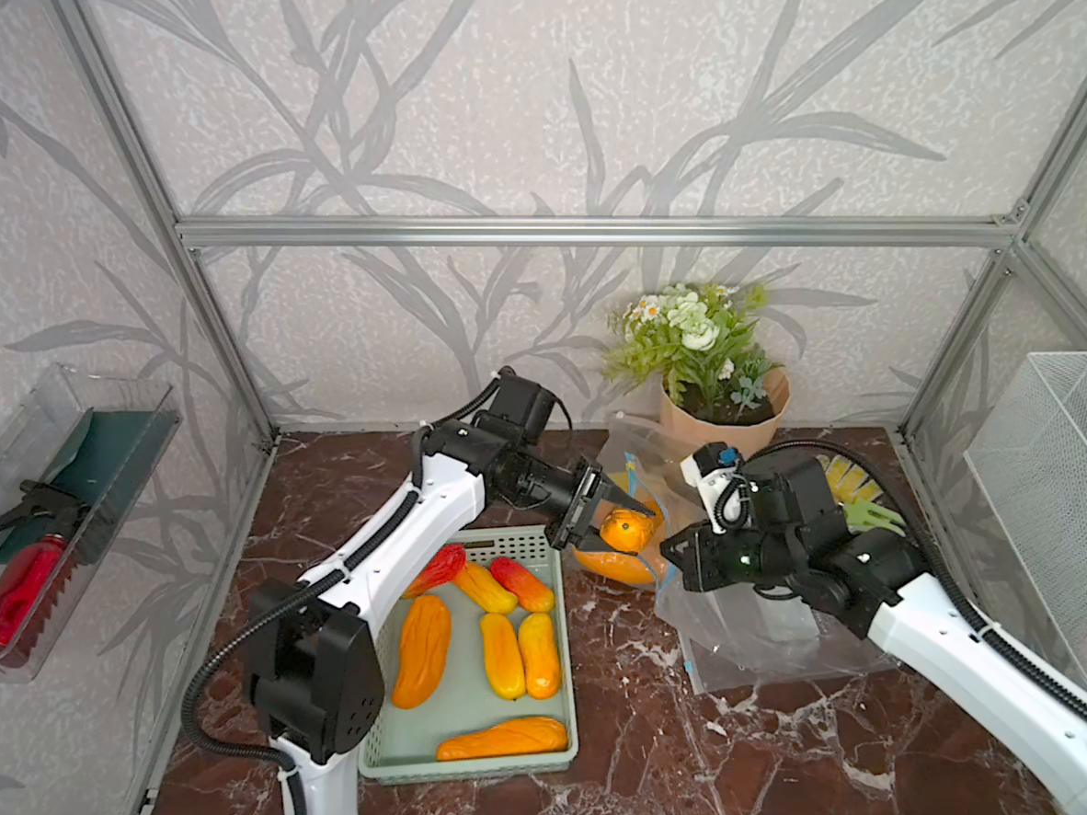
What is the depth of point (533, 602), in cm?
95.8
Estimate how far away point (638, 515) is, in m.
0.73
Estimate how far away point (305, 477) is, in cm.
116.3
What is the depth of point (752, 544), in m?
0.65
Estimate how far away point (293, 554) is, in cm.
106.0
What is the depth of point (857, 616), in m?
0.54
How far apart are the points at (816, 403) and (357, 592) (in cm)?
99.3
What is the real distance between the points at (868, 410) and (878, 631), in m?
0.84
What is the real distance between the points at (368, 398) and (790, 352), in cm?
74.6
